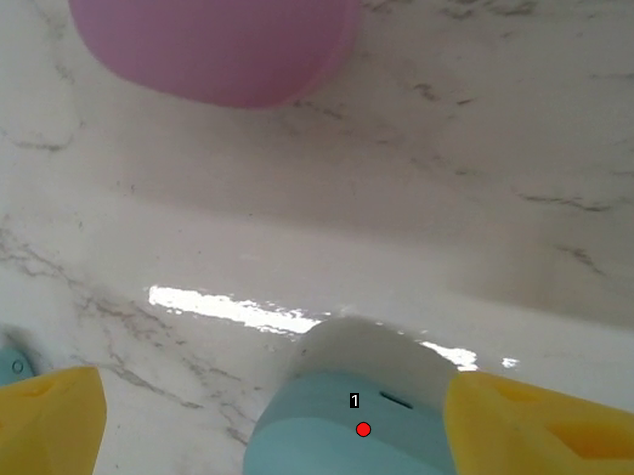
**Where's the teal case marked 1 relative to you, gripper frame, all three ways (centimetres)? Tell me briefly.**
2.0 cm to the right, 2.2 cm down and 0.7 cm forward to get there.

